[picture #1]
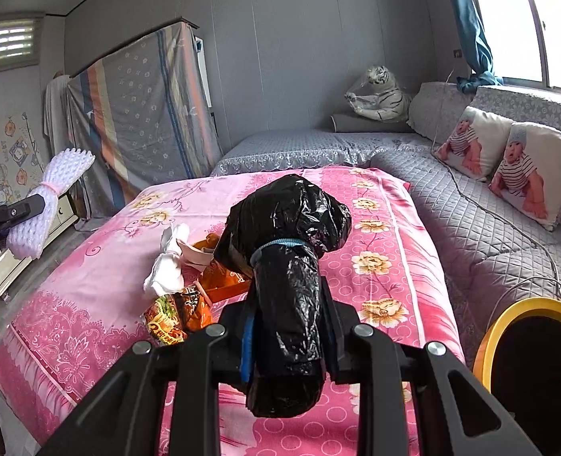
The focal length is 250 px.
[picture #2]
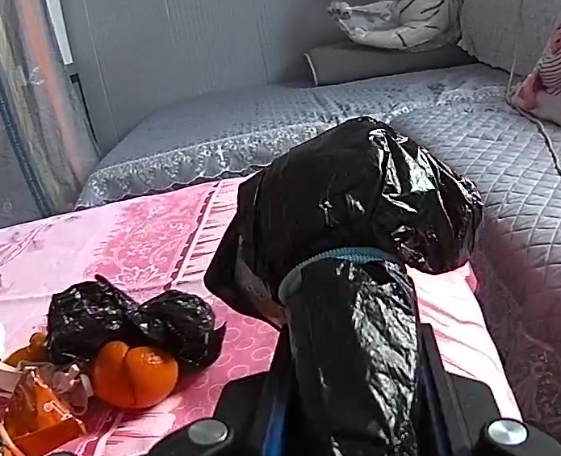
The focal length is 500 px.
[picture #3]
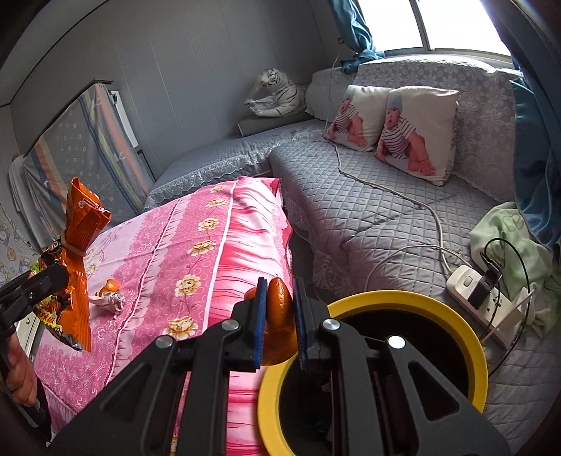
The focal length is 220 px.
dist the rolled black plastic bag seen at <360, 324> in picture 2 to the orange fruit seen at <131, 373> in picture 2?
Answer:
25 centimetres
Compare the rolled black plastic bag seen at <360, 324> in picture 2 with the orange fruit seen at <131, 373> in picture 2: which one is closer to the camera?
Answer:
The rolled black plastic bag
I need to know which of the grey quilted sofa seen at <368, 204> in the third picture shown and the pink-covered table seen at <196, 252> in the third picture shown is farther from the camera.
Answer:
The grey quilted sofa
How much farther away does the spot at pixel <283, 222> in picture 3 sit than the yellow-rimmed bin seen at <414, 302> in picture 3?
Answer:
36 centimetres
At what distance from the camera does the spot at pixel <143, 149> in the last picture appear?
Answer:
195 centimetres
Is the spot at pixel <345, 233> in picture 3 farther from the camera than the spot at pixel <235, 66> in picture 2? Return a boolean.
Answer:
False
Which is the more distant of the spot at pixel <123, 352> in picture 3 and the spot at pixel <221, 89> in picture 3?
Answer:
The spot at pixel <221, 89> in picture 3
